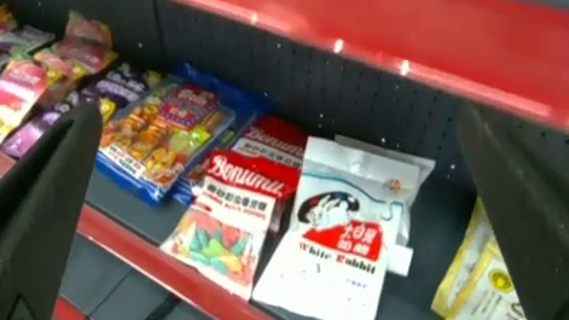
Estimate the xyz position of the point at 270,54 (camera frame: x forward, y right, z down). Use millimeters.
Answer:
(679, -19, -153)

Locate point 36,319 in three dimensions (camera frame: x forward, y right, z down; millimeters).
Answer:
(86, -47, 30)

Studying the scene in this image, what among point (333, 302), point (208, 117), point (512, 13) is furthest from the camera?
point (208, 117)

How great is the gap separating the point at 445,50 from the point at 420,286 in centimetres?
42.2

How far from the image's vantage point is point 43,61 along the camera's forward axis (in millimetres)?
764

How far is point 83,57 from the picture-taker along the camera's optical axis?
2.654 feet

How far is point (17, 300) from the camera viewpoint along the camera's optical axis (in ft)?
0.257

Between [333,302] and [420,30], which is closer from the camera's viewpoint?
[420,30]

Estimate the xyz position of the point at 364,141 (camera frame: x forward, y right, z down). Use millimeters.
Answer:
(702, 118, -27)

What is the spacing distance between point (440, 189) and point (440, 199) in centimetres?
1.7

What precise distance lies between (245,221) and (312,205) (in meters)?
0.084

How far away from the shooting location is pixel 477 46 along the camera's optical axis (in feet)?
0.646

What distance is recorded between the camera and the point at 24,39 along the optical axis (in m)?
0.866

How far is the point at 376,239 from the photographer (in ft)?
1.822

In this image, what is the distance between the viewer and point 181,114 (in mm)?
688

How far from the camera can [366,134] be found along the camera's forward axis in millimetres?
694

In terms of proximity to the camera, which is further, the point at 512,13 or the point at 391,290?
the point at 391,290

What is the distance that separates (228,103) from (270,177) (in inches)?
6.63

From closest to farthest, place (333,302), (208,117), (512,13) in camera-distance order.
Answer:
(512,13)
(333,302)
(208,117)

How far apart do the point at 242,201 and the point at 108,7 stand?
1.485 feet

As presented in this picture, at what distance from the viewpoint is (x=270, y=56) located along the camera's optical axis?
681 millimetres

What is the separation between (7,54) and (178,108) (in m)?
0.400
